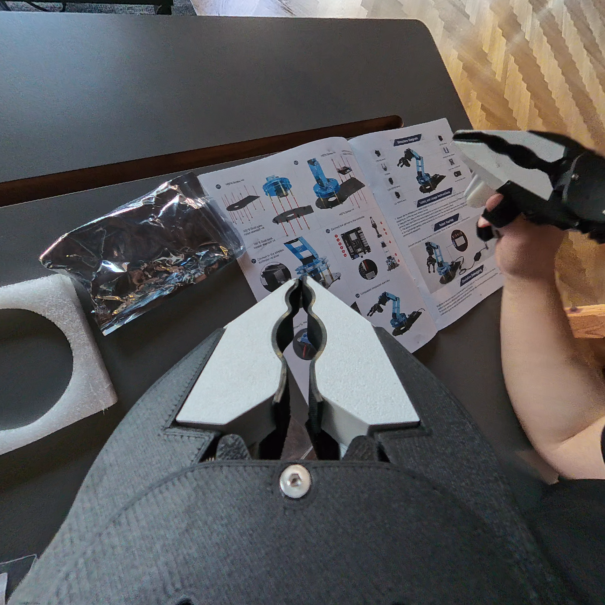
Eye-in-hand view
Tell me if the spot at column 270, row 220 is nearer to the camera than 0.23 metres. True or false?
False.
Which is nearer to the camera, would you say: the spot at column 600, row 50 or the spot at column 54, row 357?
The spot at column 54, row 357.
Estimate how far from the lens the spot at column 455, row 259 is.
0.379 metres.
